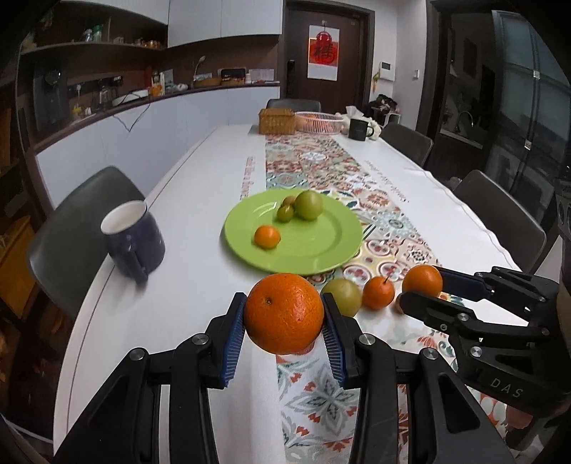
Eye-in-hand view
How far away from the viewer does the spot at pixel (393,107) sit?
174.0 cm

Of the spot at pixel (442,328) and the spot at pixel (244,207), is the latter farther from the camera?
yes

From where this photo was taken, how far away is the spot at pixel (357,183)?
52.2 cm

